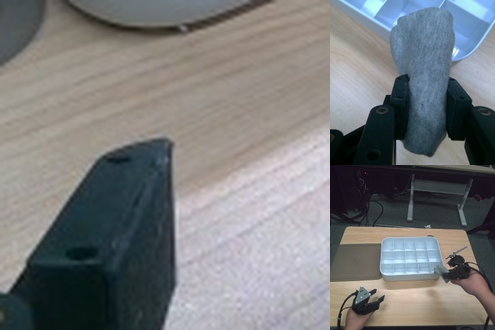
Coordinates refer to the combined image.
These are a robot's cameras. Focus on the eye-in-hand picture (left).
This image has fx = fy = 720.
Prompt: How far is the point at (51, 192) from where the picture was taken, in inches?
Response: Depth: 5.8 in.

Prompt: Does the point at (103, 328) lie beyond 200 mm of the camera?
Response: no

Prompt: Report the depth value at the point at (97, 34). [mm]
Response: Approximately 179 mm.

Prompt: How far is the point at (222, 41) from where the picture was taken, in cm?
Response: That's 17.7 cm.

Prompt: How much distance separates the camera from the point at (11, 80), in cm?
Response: I'd say 16.8 cm.

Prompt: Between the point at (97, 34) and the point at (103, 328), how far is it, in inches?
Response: Straight line: 4.6 in.

